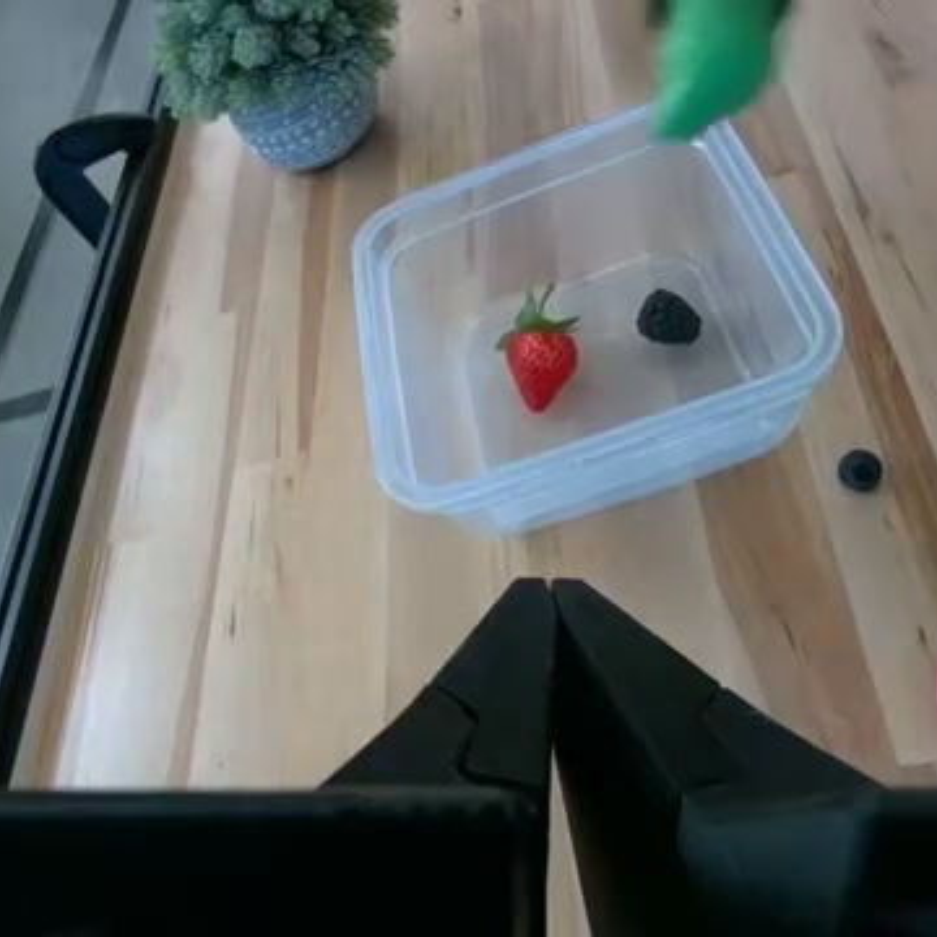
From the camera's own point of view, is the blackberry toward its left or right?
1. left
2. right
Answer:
2. right
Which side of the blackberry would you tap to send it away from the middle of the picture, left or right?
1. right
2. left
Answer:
2. left
